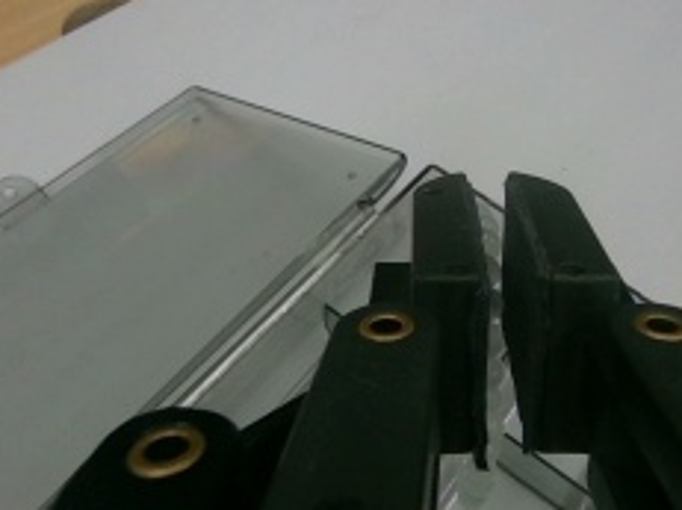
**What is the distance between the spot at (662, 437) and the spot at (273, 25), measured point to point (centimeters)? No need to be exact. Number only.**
33

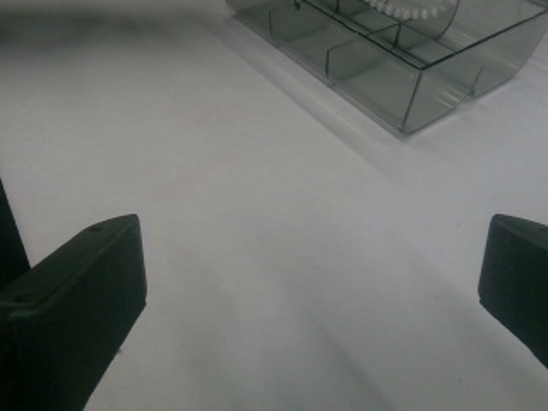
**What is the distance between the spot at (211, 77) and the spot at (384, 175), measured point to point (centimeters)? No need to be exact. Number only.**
13

